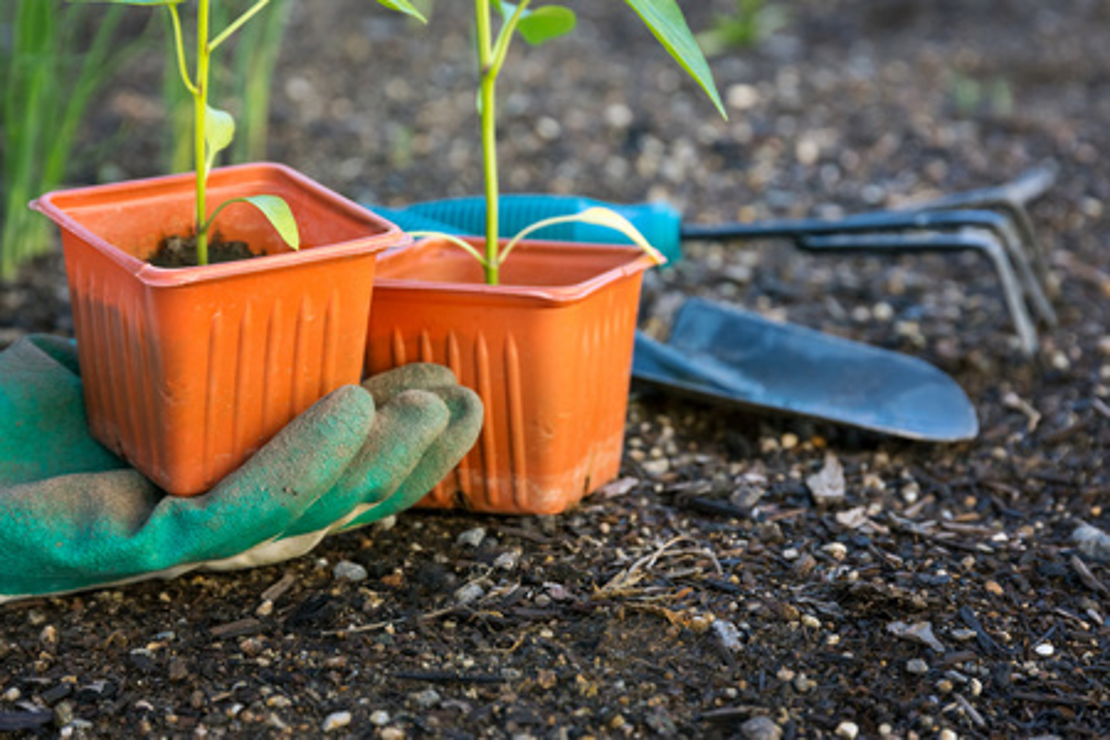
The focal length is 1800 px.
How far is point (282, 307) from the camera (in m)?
0.505
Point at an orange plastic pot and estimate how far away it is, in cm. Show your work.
Pixel: (210, 319)
Edges: (87, 388), (383, 220)
Apparent size = √((383 - 87)² + (388 - 220)²) = 340 px
Real size ≈ 9.7 cm
Depth = focal length · real size / apparent size = 1800 · 9.7 / 340 = 51.4 cm
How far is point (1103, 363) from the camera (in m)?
0.713
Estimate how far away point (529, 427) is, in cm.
55.3
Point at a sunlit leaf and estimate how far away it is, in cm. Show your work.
Pixel: (595, 223)
Edges: (516, 235), (662, 252)
Apparent size = √((662 - 516)² + (252 - 235)²) = 147 px
Real size ≈ 4.4 cm
Depth = focal length · real size / apparent size = 1800 · 4.4 / 147 = 53.9 cm
